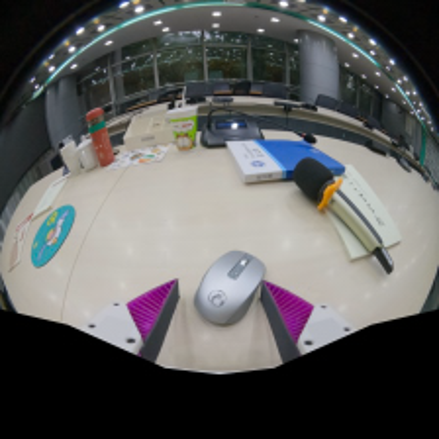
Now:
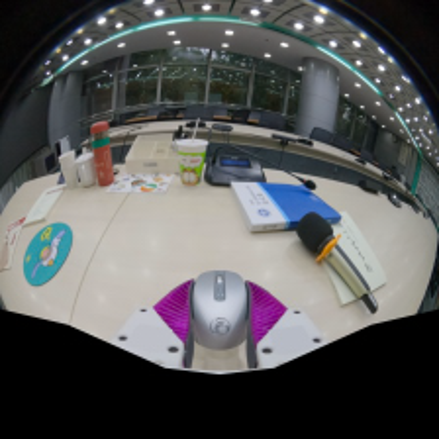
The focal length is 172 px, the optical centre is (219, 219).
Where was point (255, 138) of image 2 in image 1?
[258, 106]
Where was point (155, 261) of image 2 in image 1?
[147, 219]
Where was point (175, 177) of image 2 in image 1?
[172, 145]
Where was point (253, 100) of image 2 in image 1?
[255, 74]
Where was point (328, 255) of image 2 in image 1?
[330, 202]
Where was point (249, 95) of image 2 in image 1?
[249, 68]
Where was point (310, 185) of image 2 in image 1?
[310, 139]
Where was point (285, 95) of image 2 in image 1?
[285, 66]
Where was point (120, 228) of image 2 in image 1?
[118, 196]
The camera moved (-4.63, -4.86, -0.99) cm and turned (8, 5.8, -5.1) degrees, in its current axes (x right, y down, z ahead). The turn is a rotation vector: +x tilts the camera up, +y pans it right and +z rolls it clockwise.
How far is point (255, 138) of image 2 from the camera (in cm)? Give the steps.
In image 1: (258, 106)
Lens distortion: too large to triangulate
Estimated depth ≈ 151.6 cm
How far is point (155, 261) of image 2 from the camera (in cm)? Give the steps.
In image 1: (147, 219)
Lens distortion: too large to triangulate
Estimated depth ≈ 28.6 cm
